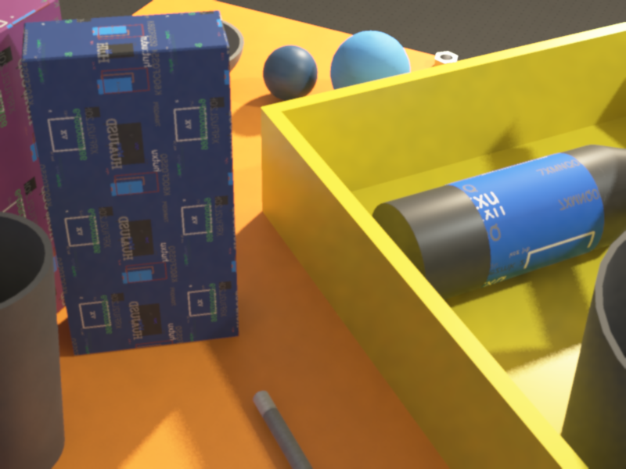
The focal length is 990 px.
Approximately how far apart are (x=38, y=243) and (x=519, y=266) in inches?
10.19

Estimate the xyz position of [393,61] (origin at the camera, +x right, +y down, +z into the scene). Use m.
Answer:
(0.055, -0.118, 0.676)

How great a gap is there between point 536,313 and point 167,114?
0.237m

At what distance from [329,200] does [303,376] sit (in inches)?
3.61

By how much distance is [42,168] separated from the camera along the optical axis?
17.45 inches

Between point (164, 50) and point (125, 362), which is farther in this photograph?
point (125, 362)

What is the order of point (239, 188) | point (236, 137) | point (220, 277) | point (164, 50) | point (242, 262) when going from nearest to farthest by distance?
point (164, 50) < point (220, 277) < point (242, 262) < point (239, 188) < point (236, 137)

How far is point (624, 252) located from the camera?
17.86 inches

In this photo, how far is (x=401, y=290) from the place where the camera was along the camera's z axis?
1.523 ft

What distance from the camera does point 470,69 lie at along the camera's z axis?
61.6cm

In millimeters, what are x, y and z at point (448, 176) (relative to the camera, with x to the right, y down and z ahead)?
(88, -38, 647)

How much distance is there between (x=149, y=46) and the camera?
421 mm

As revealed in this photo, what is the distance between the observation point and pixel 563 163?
555mm

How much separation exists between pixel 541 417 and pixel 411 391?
0.099 metres

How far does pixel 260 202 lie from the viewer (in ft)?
2.051

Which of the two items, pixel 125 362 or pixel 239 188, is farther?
pixel 239 188

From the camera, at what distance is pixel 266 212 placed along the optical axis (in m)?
0.612

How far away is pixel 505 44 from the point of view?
2654 mm

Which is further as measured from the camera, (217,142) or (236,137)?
(236,137)

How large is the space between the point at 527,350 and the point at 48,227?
25.8 cm

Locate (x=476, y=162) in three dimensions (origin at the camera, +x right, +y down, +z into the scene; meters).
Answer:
(0.109, -0.048, 0.661)

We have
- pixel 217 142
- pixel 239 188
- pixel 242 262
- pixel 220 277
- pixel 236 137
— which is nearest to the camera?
pixel 217 142

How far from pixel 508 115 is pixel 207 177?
26.7 cm
